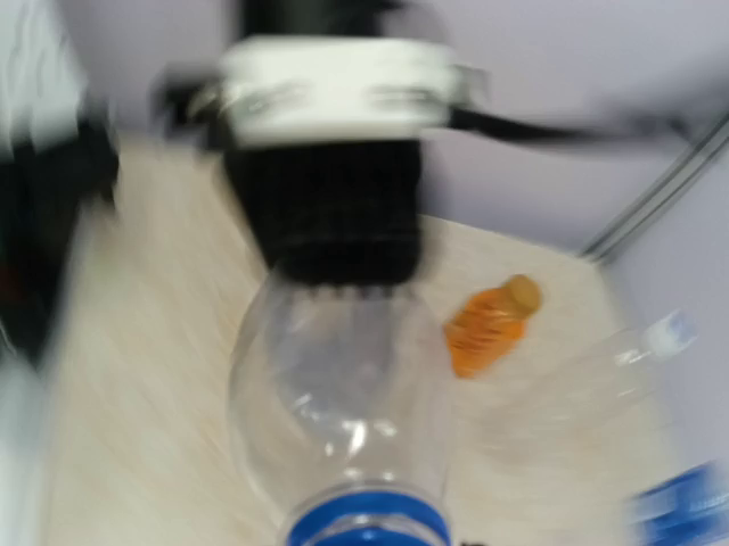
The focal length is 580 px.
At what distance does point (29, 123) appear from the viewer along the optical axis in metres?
0.328

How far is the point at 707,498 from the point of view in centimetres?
38.1

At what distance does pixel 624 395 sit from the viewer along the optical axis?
0.440 m

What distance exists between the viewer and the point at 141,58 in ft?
1.769

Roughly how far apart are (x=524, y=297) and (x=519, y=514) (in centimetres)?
20.5

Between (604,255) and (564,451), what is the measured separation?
0.411 m

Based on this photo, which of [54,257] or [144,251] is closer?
[54,257]

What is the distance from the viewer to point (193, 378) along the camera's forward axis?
0.449m

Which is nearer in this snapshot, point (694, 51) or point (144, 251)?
point (144, 251)

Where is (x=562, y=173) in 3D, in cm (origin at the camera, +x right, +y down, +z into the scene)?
(27.8, -13.7, 76.4)

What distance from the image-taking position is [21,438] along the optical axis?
1.172 ft

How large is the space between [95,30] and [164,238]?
0.707ft

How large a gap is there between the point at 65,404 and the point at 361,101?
0.367 meters

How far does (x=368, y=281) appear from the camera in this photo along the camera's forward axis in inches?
4.53

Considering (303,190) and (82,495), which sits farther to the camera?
(82,495)

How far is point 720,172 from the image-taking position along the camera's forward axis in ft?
2.349

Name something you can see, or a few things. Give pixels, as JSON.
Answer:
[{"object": "bottle", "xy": [343, 387]}]

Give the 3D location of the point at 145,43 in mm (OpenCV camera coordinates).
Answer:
(-209, -225, 528)
